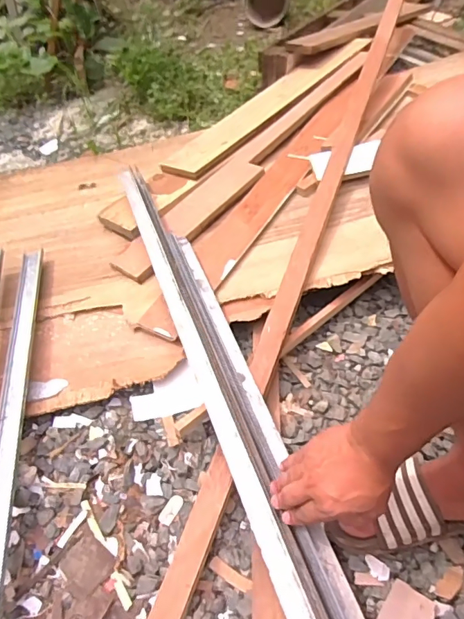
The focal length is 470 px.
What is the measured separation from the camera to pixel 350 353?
2.627ft

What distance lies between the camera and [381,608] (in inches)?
21.33

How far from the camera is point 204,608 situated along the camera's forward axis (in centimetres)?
55.1

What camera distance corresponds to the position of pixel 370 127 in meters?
1.068

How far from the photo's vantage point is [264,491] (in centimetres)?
57.5

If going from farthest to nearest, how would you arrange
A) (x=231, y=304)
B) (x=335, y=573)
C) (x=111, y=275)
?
(x=111, y=275) → (x=231, y=304) → (x=335, y=573)

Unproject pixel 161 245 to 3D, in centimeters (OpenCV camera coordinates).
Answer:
(-12.9, -11.4, 84.9)

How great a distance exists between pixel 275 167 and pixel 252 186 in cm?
8.1

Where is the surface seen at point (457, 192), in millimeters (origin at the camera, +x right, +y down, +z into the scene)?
(160, -82, 344)

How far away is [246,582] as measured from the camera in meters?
0.567

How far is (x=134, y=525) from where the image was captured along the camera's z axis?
61.7 cm

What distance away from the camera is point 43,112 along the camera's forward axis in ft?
4.776

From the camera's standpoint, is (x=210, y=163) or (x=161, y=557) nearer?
(x=161, y=557)

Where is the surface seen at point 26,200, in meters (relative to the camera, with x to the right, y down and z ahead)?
(-0.494, -0.260, 1.127)

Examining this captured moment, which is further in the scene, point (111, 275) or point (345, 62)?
point (345, 62)

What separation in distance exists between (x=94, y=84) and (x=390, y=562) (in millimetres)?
1532

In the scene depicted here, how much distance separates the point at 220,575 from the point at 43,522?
255 mm

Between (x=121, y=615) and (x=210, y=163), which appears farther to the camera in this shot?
(x=210, y=163)

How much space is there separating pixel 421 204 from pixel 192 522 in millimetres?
464

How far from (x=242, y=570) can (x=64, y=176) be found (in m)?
0.998

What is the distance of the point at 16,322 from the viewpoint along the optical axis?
0.821 metres

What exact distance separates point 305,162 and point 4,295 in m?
0.686

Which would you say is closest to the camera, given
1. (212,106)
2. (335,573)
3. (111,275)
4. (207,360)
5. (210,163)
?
(335,573)
